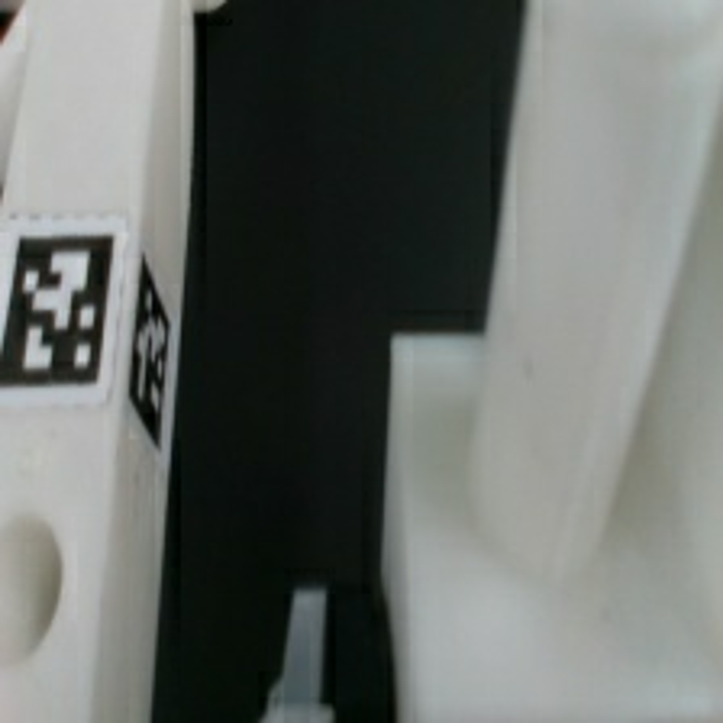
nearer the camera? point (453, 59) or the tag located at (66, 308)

The tag located at (66, 308).

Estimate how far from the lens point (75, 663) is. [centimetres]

Roughly 8.7 centimetres.

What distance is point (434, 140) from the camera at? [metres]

Roughly 0.156 metres.

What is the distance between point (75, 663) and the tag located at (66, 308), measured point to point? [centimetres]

Roughly 4.0 centimetres.

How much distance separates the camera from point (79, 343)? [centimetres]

Roughly 10.2 centimetres.

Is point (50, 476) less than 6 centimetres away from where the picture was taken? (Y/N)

N.

